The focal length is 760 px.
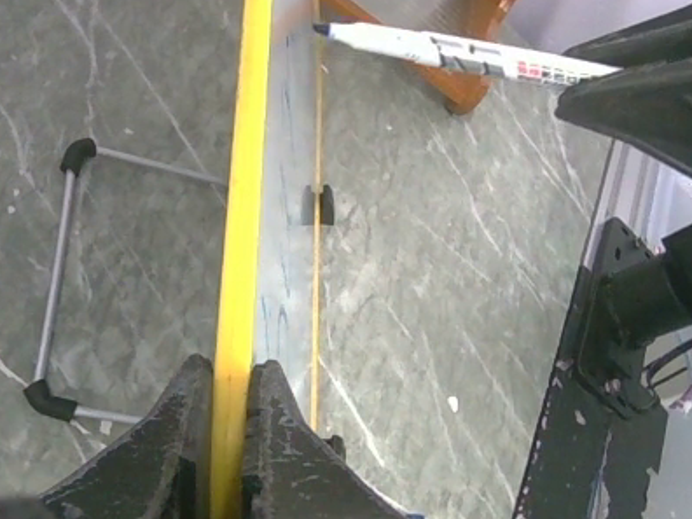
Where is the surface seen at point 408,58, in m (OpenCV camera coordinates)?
(0.019, -0.063, 0.244)

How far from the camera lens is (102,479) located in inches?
3.29

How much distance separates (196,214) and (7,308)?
0.13 meters

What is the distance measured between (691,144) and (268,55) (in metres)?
0.17

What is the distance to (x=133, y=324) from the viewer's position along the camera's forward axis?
38.8 centimetres

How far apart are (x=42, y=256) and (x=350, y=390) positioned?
0.20 metres

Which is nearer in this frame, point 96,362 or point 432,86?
point 96,362

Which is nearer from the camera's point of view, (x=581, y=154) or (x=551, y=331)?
(x=551, y=331)

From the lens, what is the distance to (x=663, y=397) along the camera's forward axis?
2.181 ft

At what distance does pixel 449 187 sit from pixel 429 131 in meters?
0.05

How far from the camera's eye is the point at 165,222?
1.401ft

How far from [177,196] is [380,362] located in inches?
6.52

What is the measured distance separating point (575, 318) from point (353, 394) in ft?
0.83

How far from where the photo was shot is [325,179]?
524mm

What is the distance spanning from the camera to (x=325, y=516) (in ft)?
0.25

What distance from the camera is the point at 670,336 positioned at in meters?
0.70

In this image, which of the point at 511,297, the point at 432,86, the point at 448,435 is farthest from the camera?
the point at 432,86

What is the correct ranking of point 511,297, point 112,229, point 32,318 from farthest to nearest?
point 511,297 > point 112,229 > point 32,318

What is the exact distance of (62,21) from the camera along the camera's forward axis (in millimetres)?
439

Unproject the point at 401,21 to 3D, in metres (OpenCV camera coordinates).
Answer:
(0.045, -0.200, 0.652)

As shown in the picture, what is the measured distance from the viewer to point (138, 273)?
1.321ft

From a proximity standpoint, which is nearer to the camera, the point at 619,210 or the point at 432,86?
the point at 432,86

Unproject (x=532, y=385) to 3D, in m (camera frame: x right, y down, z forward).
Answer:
(0.136, 0.093, 0.569)
